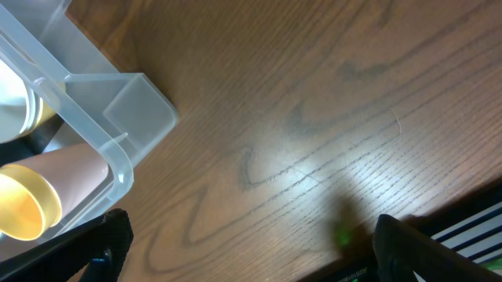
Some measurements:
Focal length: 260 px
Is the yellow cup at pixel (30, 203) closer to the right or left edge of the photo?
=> Left.
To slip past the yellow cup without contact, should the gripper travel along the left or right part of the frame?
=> Right.
